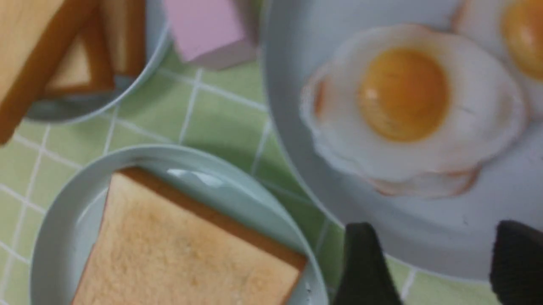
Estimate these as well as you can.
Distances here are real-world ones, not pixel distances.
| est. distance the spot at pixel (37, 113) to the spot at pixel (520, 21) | 269 mm |
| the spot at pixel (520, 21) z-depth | 168 mm |
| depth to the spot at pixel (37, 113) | 241 mm |
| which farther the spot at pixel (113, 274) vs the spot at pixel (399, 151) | the spot at pixel (113, 274) |
